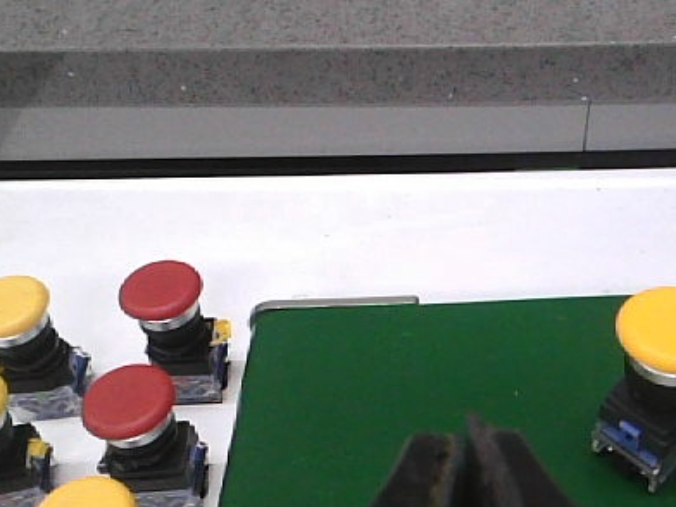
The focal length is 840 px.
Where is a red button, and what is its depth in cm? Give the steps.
Position in the image: (130, 400)
Edge pixels: (83, 401), (175, 401)
Apparent size = 175 - 83 = 92 px
Actual size ≈ 3.7 cm
Distance from the camera = focal length * actual size / apparent size = 840 * 3.7 / 92 = 33.8 cm
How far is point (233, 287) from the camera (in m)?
0.501
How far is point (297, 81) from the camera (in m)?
0.524
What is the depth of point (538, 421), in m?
0.348
